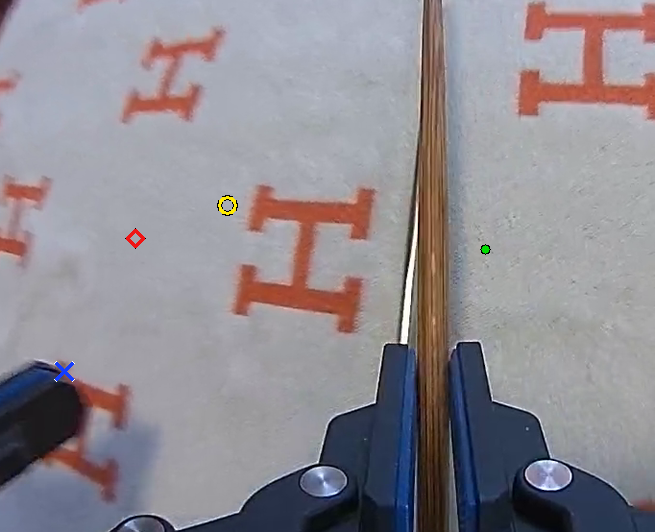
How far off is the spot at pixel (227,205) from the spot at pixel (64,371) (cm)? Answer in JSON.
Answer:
{"value_cm": 9.9}
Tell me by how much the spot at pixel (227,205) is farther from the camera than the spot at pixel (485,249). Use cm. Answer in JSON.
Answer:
{"value_cm": 4.7}
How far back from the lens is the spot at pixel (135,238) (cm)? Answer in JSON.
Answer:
{"value_cm": 22.3}
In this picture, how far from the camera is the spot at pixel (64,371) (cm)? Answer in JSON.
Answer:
{"value_cm": 22.3}
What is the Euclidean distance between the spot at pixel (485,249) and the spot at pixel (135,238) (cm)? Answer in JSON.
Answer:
{"value_cm": 13.6}
